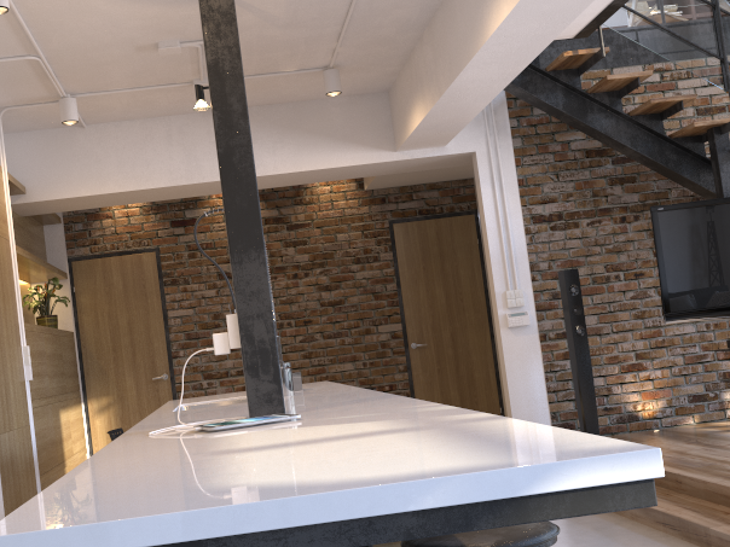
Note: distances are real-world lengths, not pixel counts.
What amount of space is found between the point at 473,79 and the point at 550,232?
2.30m

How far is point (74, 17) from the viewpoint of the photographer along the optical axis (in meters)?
5.27

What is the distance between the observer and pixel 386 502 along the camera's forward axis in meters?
1.27

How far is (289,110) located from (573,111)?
199cm

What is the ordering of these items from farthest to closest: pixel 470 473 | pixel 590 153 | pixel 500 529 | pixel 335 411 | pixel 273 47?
1. pixel 590 153
2. pixel 273 47
3. pixel 335 411
4. pixel 500 529
5. pixel 470 473

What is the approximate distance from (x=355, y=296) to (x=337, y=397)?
590cm

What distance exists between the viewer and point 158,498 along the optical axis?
4.56 feet

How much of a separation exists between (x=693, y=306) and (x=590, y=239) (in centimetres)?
113

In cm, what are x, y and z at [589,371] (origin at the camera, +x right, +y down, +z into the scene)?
(153, 67, 745)

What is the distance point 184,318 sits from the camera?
9250 mm

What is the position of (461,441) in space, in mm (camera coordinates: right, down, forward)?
(148, 260, 1668)

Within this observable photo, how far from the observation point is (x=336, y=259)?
946 cm

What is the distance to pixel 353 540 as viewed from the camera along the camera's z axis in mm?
1269

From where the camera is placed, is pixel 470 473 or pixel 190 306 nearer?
pixel 470 473

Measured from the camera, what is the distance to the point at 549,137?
7960 mm

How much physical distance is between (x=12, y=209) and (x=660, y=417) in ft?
16.2

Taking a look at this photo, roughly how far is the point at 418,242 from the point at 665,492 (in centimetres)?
419

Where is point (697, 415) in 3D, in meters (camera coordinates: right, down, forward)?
(2.40, 1.03, 7.93)

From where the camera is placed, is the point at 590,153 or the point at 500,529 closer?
the point at 500,529

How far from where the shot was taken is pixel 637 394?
25.9 ft

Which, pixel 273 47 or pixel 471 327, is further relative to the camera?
pixel 471 327

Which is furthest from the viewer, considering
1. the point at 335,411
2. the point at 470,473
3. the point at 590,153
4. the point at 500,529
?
the point at 590,153

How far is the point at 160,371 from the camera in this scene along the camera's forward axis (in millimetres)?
9174
